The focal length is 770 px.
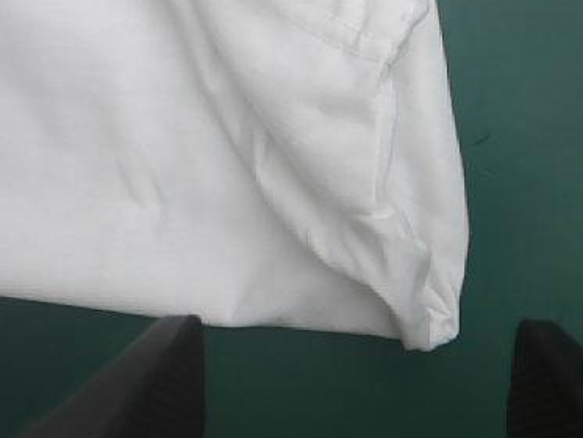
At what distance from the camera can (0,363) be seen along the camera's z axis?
280 mm

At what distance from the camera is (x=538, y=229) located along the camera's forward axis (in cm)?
24.8

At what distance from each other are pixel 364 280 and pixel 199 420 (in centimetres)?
10.8

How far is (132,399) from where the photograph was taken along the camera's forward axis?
95 mm

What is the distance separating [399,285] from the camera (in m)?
0.219

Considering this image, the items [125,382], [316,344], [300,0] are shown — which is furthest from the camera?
[316,344]

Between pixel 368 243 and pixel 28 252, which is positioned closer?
pixel 368 243

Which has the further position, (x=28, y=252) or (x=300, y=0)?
(x=28, y=252)

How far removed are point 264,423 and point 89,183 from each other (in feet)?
0.329

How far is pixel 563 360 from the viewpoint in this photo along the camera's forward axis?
0.102 m

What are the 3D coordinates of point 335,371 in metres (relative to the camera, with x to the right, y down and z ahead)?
(0.015, 0.051, 0.264)

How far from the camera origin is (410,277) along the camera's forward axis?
0.719 feet

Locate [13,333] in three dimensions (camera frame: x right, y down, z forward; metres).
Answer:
(-0.095, 0.039, 0.278)

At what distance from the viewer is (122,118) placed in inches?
10.30

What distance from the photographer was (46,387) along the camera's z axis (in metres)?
0.279

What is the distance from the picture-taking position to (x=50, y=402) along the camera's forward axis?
0.280 m

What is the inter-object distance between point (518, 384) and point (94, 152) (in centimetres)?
18.5

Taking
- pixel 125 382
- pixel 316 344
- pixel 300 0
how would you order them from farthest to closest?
pixel 316 344, pixel 300 0, pixel 125 382

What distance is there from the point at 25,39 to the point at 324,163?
0.364 ft

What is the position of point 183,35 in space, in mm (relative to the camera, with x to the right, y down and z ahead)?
(-35, -60, 251)

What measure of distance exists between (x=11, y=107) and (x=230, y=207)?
0.266ft

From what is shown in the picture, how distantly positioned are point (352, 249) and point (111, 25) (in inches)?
4.32

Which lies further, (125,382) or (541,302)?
(541,302)
